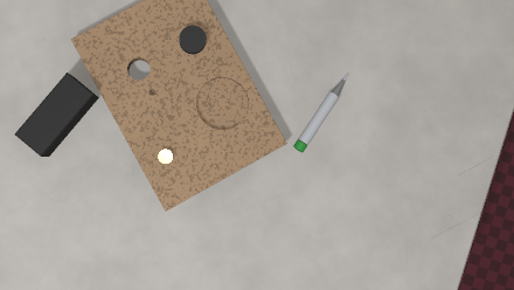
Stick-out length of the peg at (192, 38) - 11mm
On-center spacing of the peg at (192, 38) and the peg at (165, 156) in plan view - 120mm
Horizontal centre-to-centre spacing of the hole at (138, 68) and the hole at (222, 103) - 92mm
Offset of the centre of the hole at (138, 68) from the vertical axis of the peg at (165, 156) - 93mm
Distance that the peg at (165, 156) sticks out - 6mm
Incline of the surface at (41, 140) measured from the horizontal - 0 deg
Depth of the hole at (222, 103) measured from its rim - 6mm
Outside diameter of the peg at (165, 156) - 15mm
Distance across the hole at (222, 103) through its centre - 53mm
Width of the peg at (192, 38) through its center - 28mm
